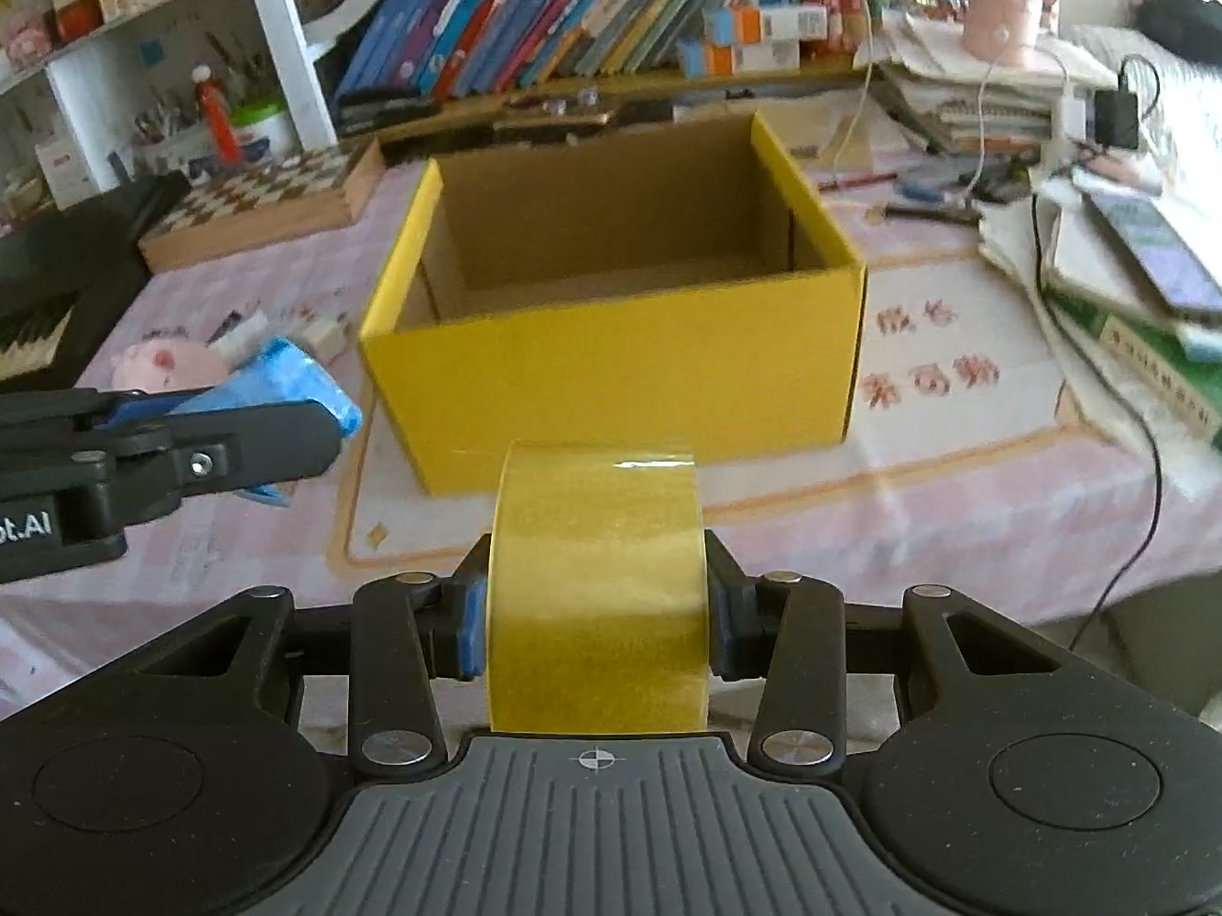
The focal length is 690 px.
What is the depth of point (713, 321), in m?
0.31
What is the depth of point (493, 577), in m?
0.12
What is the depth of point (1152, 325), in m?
0.35
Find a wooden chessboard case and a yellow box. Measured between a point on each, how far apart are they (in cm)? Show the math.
Wooden chessboard case: at (310, 194), depth ~ 64.9 cm
Yellow box: at (529, 252), depth ~ 51.4 cm
Offset across the image ~ 26.7 cm
Depth offset = 64.9 - 51.4 = 13.5 cm
Straight-line distance = sqrt(offset across the image**2 + depth offset**2) = sqrt(26.7**2 + 13.5**2) = 29.9 cm
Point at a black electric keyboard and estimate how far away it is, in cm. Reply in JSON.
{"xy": [29, 314], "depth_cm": 65.6}
